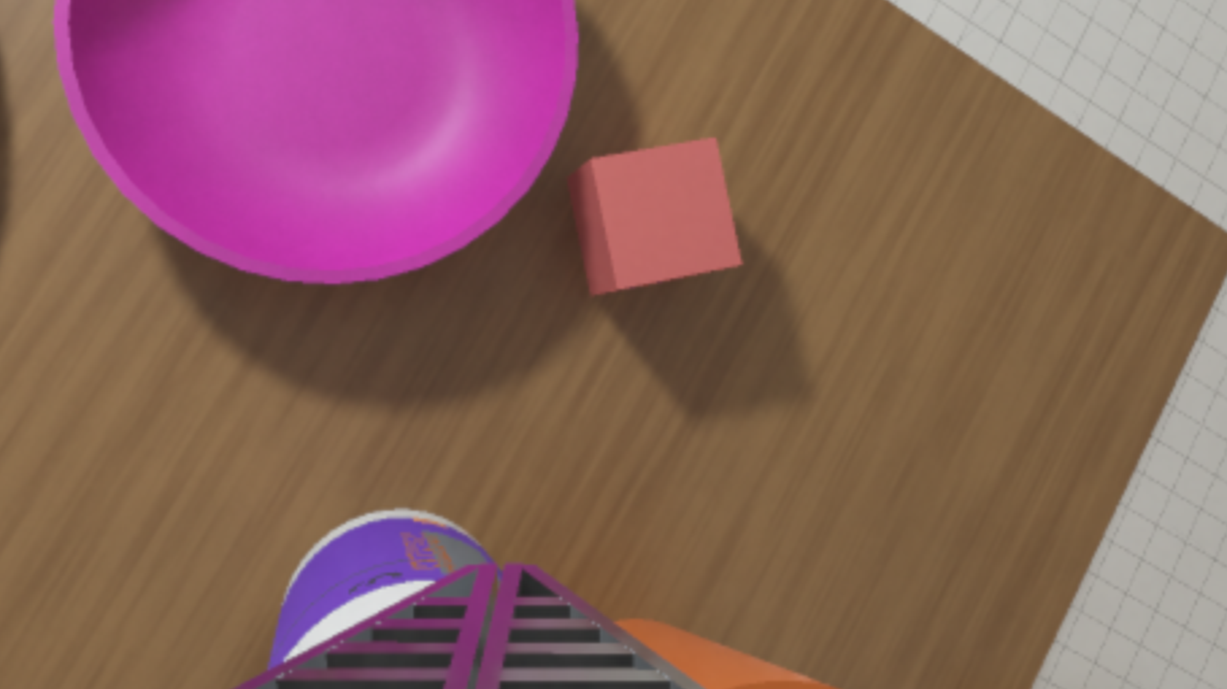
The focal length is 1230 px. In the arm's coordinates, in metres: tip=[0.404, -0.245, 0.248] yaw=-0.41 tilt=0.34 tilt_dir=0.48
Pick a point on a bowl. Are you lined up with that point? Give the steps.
Bowl: pixel (314, 31)
Where the gripper would land: (422, 491)
Gap right in the picture: about -0.029 m
Gap up in the picture: about 0.114 m
Picture right, in the arm's axes = (cos(yaw), sin(yaw)) = (cos(-0.41), sin(-0.41)) = (0.917, -0.399)
Picture up, in the arm's axes = (-sin(yaw), cos(yaw)) = (0.399, 0.917)
Move = gap right * picture right + gap up * picture up = -0.029 * (0.917, -0.399) + 0.114 * (0.399, 0.917) = (0.019, 0.116) m
New position = tip + move = (0.404, -0.245) + (0.019, 0.116) = (0.423, -0.129) m
Distance to move = sqrt(0.019^2 + 0.116^2) = 0.118 m
Lined up (within 0.02 m)? 0.118 >= 0.02, so no
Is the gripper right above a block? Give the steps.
Block: pixel (652, 214)
Where the gripper would land: (422, 491)
Gap right in the picture: about 0.051 m
Gap up in the picture: about 0.068 m
Picture right, in the arm's axes = (cos(yaw), sin(yaw)) = (cos(-0.41), sin(-0.41)) = (0.917, -0.399)
Picture up, in the arm's axes = (-sin(yaw), cos(yaw)) = (0.399, 0.917)
Move = gap right * picture right + gap up * picture up = 0.051 * (0.917, -0.399) + 0.068 * (0.399, 0.917) = (0.074, 0.042) m
New position = tip + move = (0.404, -0.245) + (0.074, 0.042) = (0.478, -0.203) m
Distance to move = sqrt(0.074^2 + 0.042^2) = 0.085 m
Lined up (within 0.02 m)? 0.085 >= 0.02, so no
